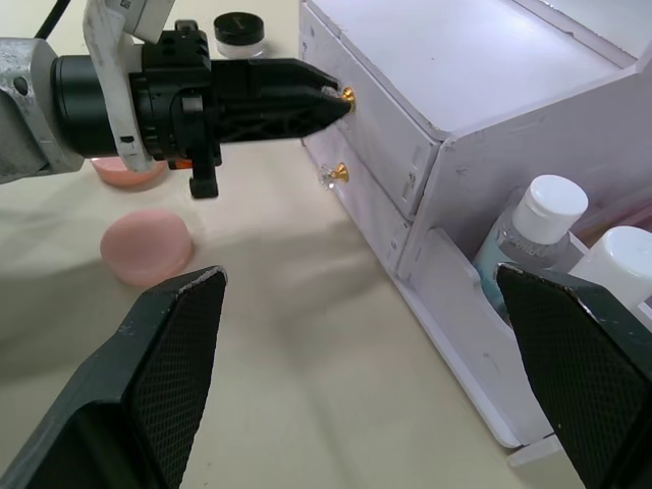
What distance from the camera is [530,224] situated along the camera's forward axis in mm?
162

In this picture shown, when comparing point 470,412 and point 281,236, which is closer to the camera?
point 470,412

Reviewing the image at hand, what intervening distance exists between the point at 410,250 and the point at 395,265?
0.83 inches

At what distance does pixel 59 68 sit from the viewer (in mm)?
174

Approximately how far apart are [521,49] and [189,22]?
0.564ft

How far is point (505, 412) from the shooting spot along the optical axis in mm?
191

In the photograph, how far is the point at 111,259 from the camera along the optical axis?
24.4 centimetres

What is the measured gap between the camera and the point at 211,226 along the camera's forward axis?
278 millimetres

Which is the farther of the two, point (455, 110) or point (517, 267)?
point (455, 110)

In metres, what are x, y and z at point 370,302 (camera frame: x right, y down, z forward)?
(0.027, 0.037, 0.250)

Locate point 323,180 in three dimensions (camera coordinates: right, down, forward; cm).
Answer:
(-0.3, -4.4, 28.8)

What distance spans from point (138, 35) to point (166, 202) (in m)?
0.143

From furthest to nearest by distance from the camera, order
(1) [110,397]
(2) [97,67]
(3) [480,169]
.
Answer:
1. (3) [480,169]
2. (2) [97,67]
3. (1) [110,397]

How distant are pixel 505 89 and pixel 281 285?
165 mm

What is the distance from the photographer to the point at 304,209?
293 mm

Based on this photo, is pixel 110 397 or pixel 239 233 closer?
pixel 110 397

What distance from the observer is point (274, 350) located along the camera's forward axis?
22.7 cm

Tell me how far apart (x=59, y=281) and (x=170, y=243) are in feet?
0.230

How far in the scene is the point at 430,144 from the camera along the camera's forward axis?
17.1cm

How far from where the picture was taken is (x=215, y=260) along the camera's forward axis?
262 millimetres

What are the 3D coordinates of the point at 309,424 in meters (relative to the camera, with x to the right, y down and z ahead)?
(-0.009, 0.093, 0.204)

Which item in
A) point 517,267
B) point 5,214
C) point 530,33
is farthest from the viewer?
point 5,214

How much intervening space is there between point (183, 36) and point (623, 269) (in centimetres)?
20.0
